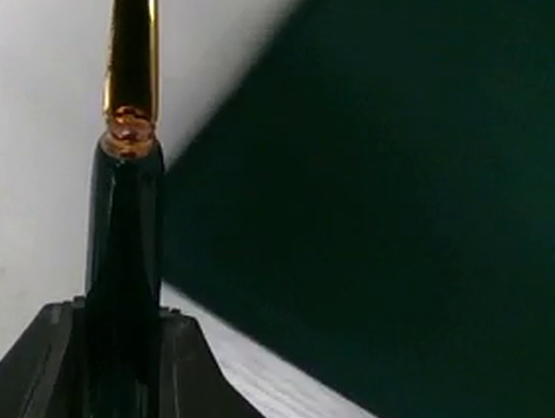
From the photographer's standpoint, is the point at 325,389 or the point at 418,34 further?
the point at 325,389

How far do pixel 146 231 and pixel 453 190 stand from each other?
16.5 cm

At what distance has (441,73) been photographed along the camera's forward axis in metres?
0.26

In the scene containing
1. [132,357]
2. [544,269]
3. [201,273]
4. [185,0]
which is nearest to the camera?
[132,357]

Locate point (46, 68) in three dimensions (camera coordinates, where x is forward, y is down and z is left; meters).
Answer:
(0.241, -0.045, 0.074)

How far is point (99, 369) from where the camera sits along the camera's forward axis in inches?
4.62

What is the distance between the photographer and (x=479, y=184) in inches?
10.78

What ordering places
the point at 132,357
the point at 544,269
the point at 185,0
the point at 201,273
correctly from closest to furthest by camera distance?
the point at 132,357 → the point at 185,0 → the point at 201,273 → the point at 544,269

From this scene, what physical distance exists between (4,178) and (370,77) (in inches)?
4.89

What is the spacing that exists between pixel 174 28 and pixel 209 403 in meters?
0.17

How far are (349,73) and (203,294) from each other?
89mm

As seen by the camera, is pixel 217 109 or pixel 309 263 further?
pixel 309 263

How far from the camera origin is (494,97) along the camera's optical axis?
264 mm

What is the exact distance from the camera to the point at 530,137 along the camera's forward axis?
0.27 m

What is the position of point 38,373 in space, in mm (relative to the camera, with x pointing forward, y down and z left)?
(103, 23, 33)

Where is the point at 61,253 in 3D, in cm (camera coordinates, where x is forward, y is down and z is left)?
(26.5, 1.6, 7.6)

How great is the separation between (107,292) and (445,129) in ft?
0.54

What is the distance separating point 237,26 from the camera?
0.25 m

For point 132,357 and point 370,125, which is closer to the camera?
point 132,357

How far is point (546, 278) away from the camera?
29.2 centimetres

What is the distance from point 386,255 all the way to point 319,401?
68 mm

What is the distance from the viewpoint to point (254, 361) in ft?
0.96

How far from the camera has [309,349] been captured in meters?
0.29
